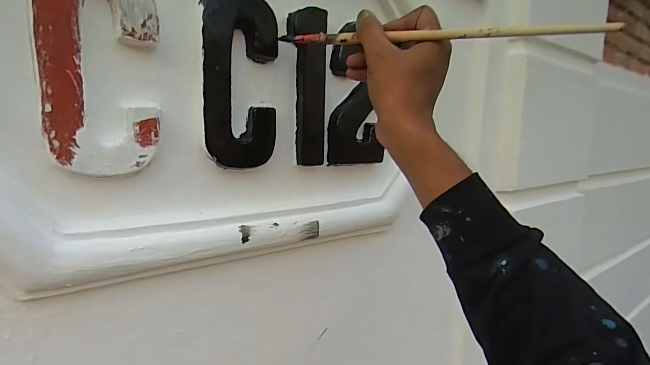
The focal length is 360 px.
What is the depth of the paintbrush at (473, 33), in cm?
33.8
